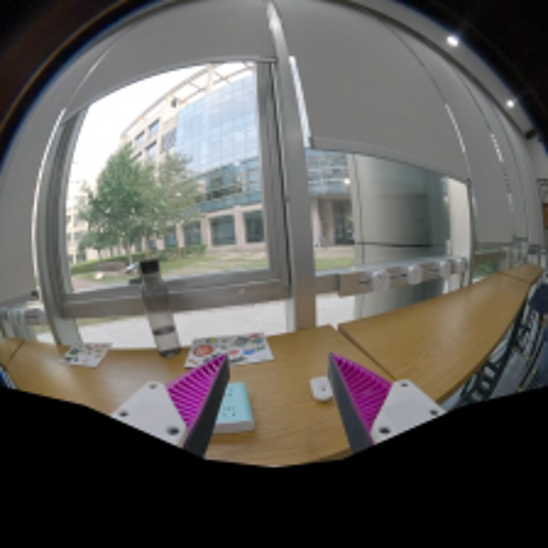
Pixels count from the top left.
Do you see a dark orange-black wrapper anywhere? no
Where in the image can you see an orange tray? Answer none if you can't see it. none
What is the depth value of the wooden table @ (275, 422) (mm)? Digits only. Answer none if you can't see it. 278
